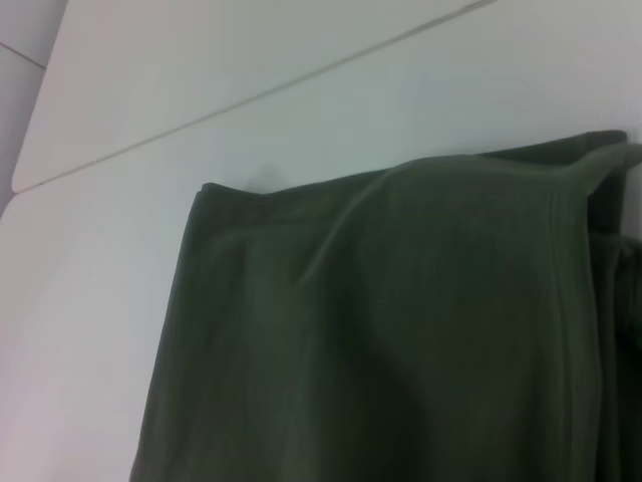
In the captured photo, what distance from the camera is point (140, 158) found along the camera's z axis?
0.519 meters

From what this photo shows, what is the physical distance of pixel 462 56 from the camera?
314mm

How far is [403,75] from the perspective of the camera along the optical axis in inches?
13.32

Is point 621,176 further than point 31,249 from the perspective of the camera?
No

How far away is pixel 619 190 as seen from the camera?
0.230 m

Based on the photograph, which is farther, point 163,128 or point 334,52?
point 163,128

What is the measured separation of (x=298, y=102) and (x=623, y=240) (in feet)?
0.792

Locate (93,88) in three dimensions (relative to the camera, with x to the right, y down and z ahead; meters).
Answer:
(-0.244, -0.160, 0.641)

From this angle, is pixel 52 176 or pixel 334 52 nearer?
pixel 334 52

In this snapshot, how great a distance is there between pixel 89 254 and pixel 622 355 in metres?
0.435

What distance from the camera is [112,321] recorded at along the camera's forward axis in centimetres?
45.6

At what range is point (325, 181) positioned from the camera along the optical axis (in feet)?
1.142

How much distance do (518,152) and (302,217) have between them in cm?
12.3

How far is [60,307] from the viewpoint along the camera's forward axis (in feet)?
1.708

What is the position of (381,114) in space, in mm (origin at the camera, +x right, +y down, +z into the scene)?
(30, -71, 339)

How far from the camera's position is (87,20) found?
0.727 m

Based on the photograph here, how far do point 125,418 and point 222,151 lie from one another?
193 mm

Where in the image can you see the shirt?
[402, 331]
